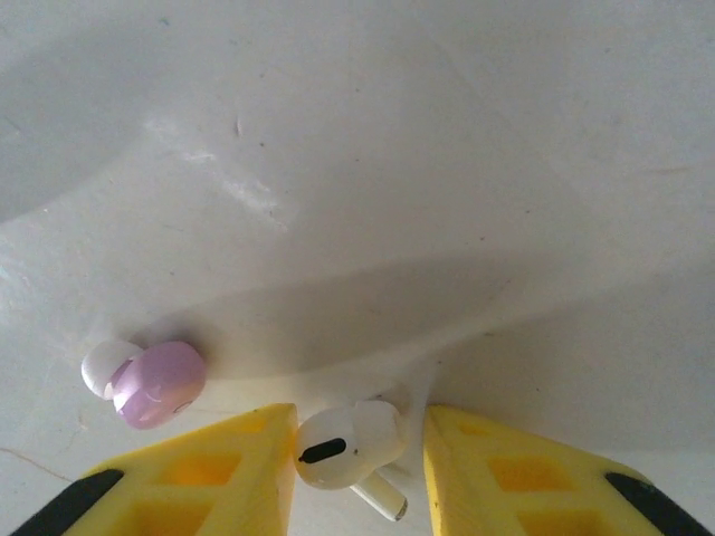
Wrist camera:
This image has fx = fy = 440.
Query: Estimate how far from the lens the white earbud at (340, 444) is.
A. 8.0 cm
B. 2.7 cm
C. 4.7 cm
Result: A
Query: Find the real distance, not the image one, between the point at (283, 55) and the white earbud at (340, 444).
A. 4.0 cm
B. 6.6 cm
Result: B
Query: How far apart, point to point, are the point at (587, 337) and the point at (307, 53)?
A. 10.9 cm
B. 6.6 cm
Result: B
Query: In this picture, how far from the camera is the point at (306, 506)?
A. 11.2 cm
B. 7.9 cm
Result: A
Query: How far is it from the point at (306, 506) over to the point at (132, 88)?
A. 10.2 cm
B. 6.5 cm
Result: A
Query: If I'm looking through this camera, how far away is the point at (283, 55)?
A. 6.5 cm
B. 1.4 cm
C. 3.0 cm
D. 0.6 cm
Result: A
